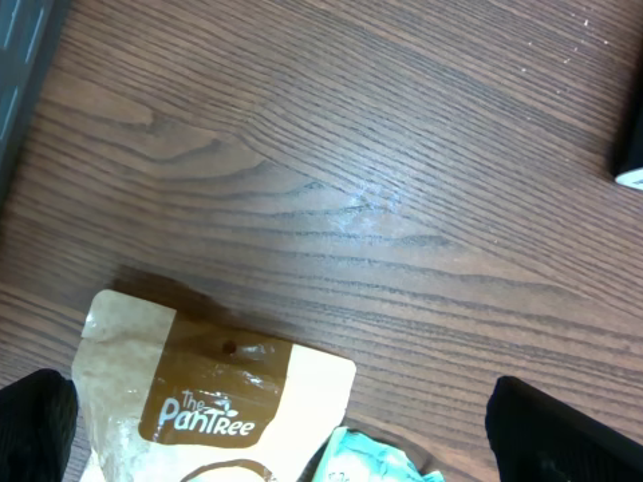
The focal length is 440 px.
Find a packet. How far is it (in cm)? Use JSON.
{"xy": [213, 400], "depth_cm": 22.8}
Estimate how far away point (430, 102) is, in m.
0.252
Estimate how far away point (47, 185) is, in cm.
24.3
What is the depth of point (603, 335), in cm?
27.3
